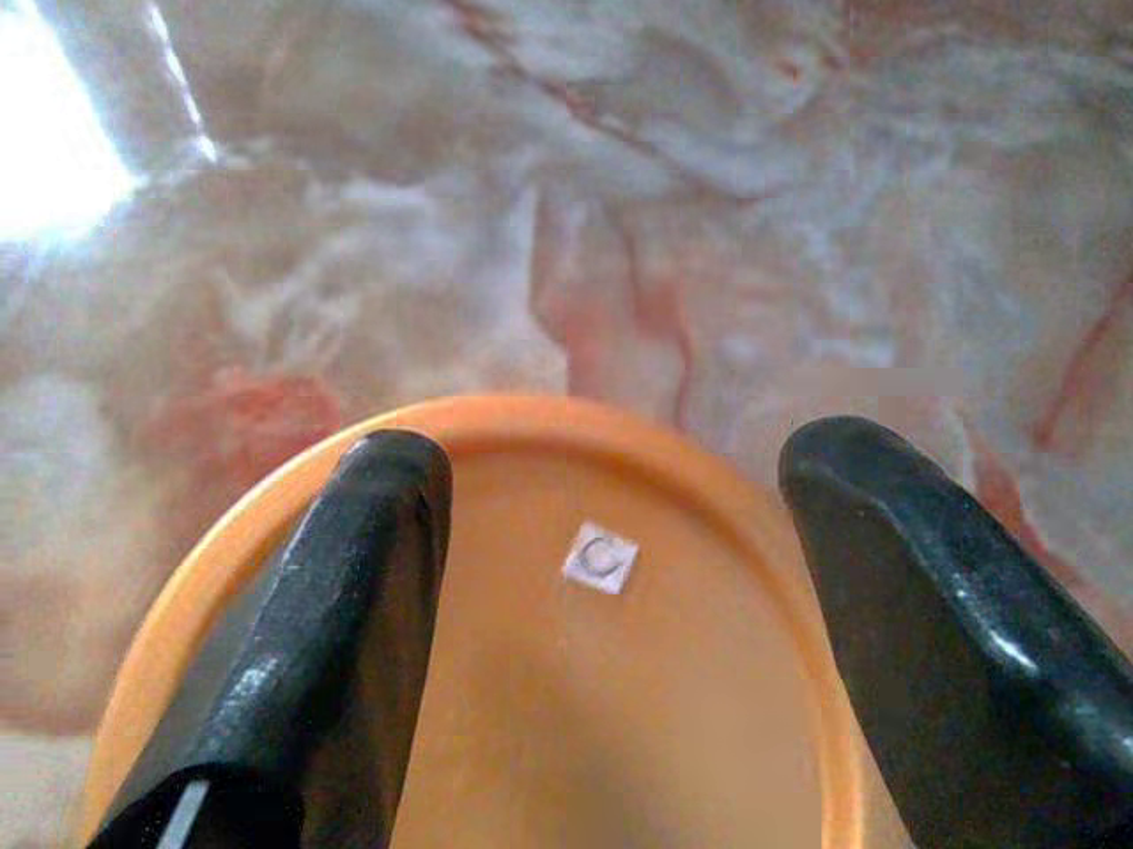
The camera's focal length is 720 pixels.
the small white sticker located at [602, 558]_width = 12 mm
the orange dish located at [620, 690] z distance from camera = 131 mm
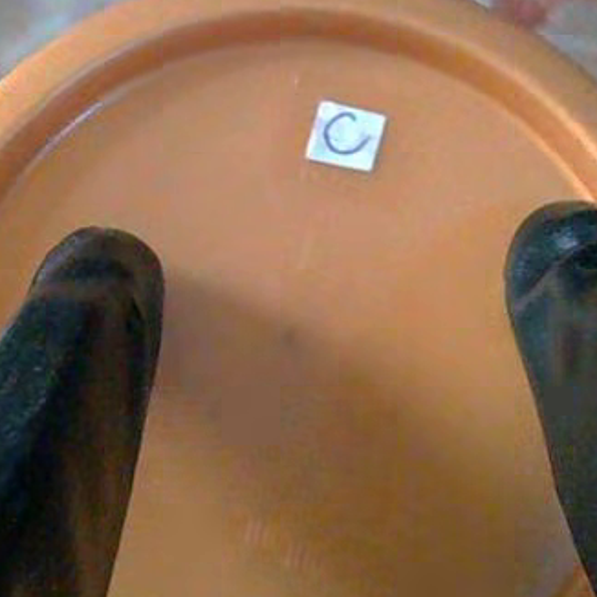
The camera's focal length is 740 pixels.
the small white sticker located at [348, 136] z distance from camera = 124 mm
